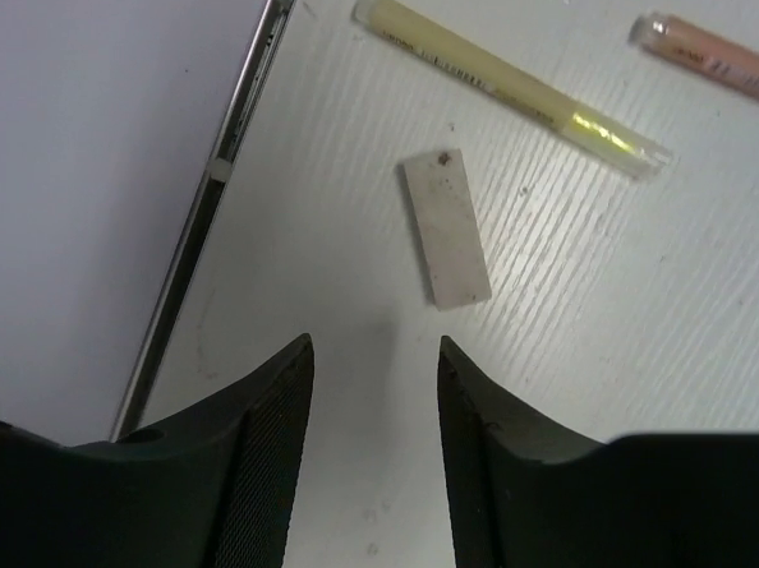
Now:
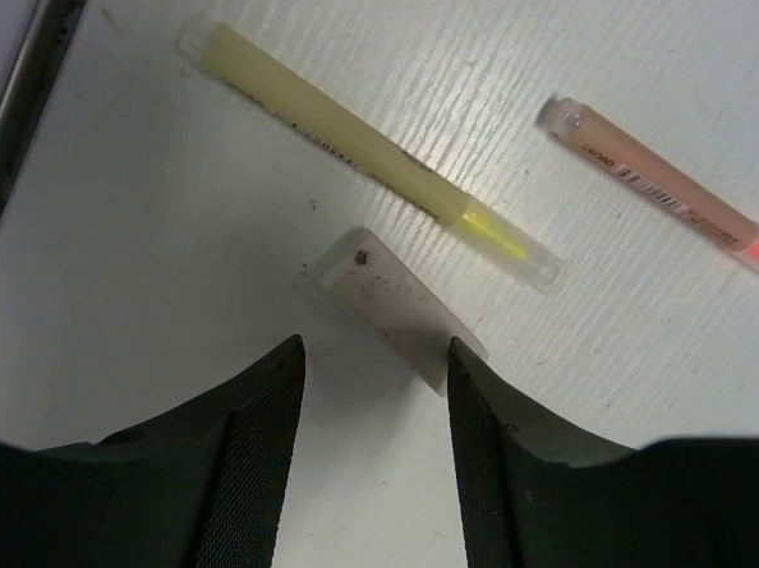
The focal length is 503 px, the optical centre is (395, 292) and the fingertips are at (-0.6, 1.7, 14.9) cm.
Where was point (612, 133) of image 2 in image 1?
[698, 33]
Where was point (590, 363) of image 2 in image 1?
[714, 257]
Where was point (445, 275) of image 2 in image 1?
[563, 178]
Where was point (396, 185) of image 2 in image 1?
[516, 96]
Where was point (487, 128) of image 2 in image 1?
[586, 50]
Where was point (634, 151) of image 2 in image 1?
[721, 45]
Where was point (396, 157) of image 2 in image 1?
[513, 74]
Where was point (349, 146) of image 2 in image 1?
[476, 68]
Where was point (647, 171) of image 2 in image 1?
[737, 61]
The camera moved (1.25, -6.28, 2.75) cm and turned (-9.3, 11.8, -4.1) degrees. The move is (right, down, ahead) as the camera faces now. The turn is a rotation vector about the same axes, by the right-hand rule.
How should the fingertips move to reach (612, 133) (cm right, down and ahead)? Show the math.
In image 1: (698, 33)
Lens distortion: small
With the camera's turn undone = (698, 33) rotated by (9.3, -11.8, 4.1) degrees = (611, -27)
Parallax in y = -27 - 133 = -160 px
Pixels from centre = -27 - 292 = -319 px
Depth = (focal length * move down - pixels from centre * move ahead) / parallax = (503 * (-6.28) - (-319) * 2.75) / (-160) = (-3158.84 - (-877.25)) / (-160) = -2281.59 / (-160) = 14.3 cm
Right of the camera = (x - centre x) * depth / focal length = (612 - 395) * 14.3 / 503 = 6.2 cm
Down from the camera = (y - centre y) * depth / focal length = (133 - 292) * 14.3 / 503 = -4.5 cm
Offset = (right, down, depth) - fingertips = (6.2, -4.5, 14.3) - (-0.6, 1.7, 14.9) = (6.8, -6.2, -0.6) cm
Would closing now pinch that exact spot? no
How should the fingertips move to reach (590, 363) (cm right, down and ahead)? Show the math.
In image 1: (714, 257)
Lens distortion: small
With the camera's turn undone = (714, 257) rotated by (9.3, -11.8, 4.1) degrees = (593, 199)
Parallax in y = 199 - 363 = -164 px
Pixels from centre = 199 - 292 = -93 px
Depth = (focal length * move down - pixels from centre * move ahead) / parallax = (503 * (-6.28) - (-93) * 2.75) / (-164) = (-3158.84 - (-255.75)) / (-164) = -2903.09 / (-164) = 17.7 cm
Right of the camera = (x - centre x) * depth / focal length = (590 - 395) * 17.7 / 503 = 6.9 cm
Down from the camera = (y - centre y) * depth / focal length = (363 - 292) * 17.7 / 503 = 2.5 cm
Offset = (right, down, depth) - fingertips = (6.9, 2.5, 17.7) - (-0.6, 1.7, 14.9) = (7.5, 0.8, 2.8) cm
Would closing now pinch that exact spot? no
